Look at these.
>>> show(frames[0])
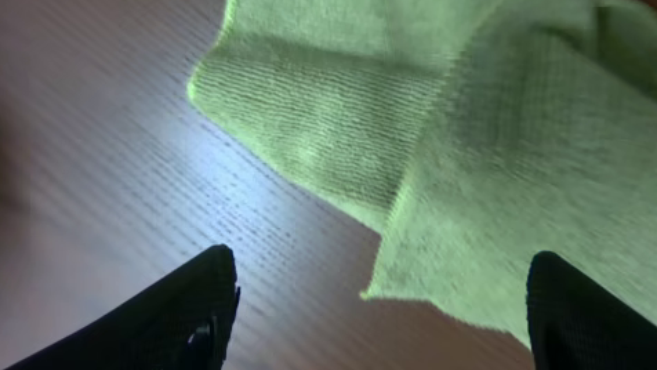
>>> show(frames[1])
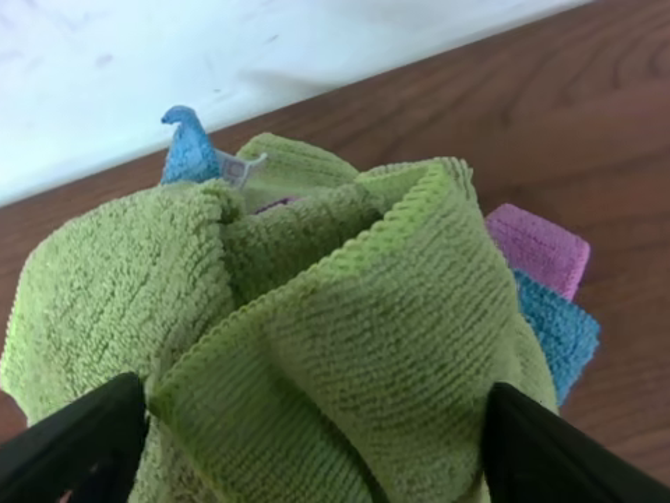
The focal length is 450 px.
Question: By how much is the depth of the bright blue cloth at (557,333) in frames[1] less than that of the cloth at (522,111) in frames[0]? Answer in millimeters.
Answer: 22 mm

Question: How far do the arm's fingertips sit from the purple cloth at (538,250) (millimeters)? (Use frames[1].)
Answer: roughly 135 mm

